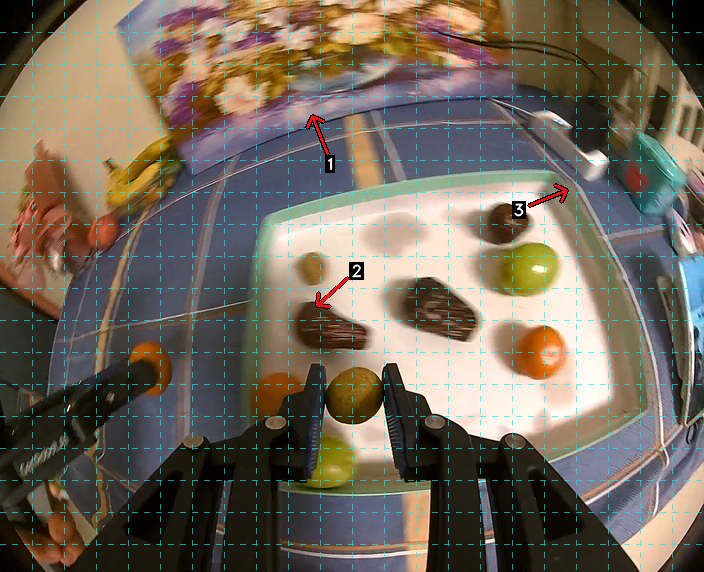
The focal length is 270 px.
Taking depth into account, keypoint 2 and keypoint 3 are 0.25 m apart.
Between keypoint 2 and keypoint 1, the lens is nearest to keypoint 2.
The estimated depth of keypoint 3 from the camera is 0.18 m.
